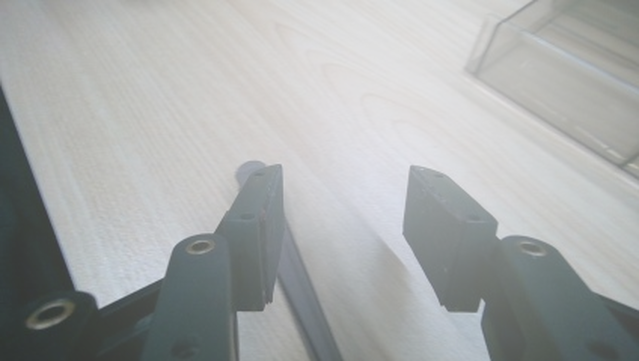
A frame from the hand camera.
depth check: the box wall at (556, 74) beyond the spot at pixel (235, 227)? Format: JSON {"estimate": true}
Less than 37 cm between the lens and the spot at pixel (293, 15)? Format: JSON {"estimate": true}
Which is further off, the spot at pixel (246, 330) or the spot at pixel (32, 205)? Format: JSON {"estimate": "spot at pixel (32, 205)"}
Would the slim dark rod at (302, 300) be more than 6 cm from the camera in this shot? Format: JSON {"estimate": true}
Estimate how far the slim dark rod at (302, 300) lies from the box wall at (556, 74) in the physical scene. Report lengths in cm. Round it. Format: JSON {"estimate_cm": 14}
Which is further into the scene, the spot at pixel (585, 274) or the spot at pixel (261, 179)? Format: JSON {"estimate": "spot at pixel (585, 274)"}
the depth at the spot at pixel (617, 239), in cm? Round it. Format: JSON {"estimate_cm": 12}
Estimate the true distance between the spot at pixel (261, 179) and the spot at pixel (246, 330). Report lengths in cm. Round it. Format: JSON {"estimate_cm": 5}
